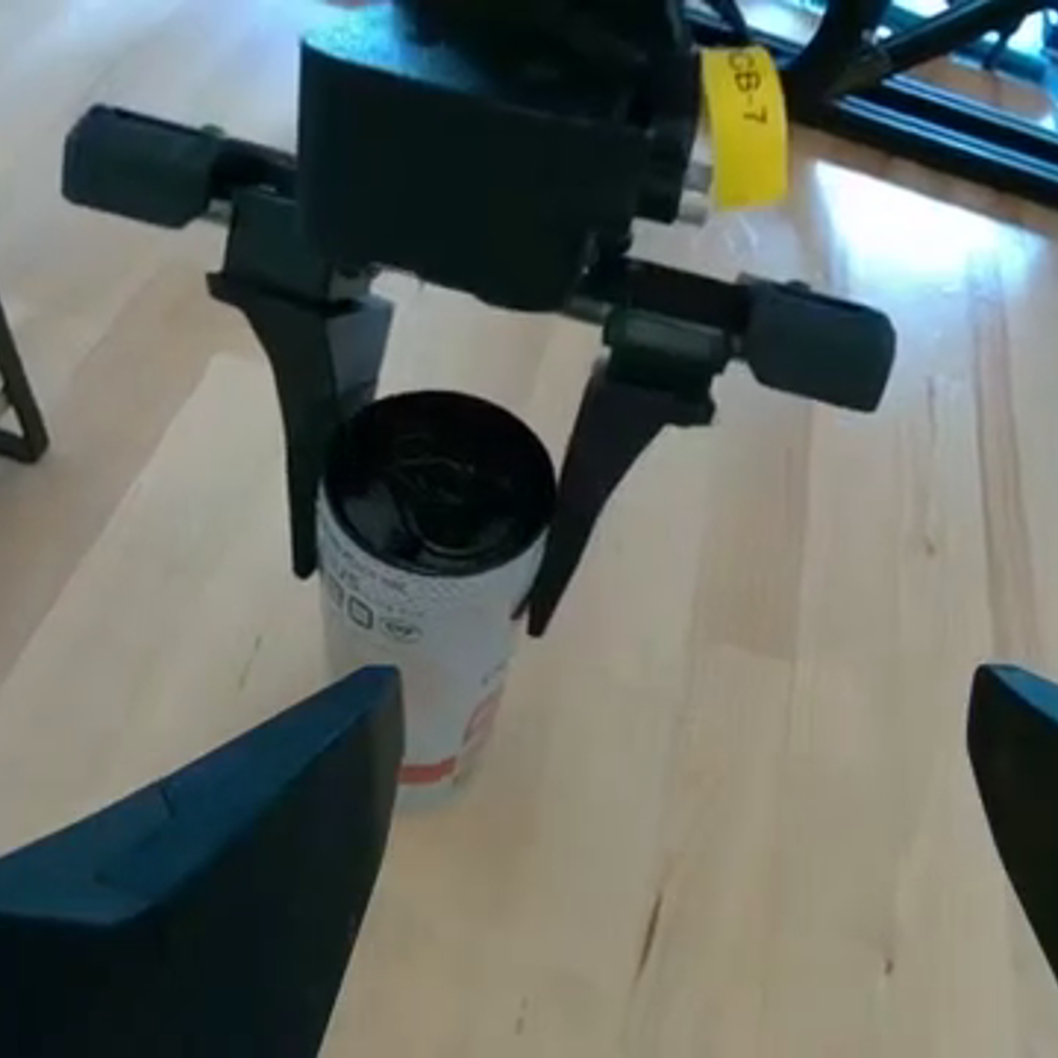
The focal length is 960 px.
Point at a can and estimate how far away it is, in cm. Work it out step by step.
Location: (436, 509)
Edge pixels: (320, 572), (514, 620)
Apparent size = √((514 − 320)² + (620 − 572)²) = 200 px
Actual size ≈ 4.8 cm
Depth = focal length × actual size / apparent size = 960 × 4.8 / 200 = 23.0 cm
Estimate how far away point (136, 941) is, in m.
0.057
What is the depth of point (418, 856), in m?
0.326
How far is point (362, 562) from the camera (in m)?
0.214
